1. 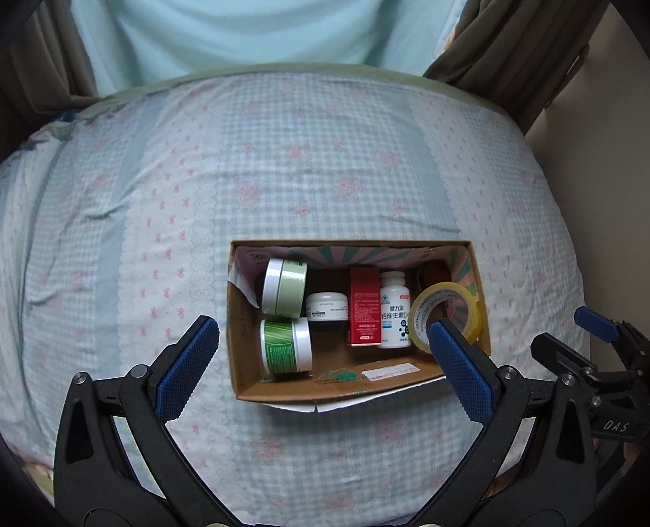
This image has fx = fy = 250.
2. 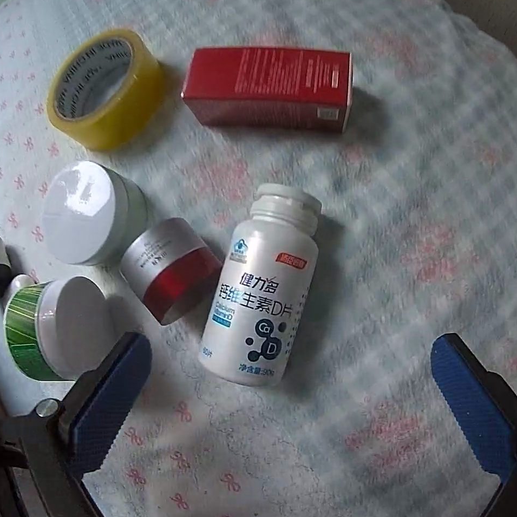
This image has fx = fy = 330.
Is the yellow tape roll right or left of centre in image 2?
Left
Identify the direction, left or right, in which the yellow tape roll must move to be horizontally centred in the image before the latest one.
Left
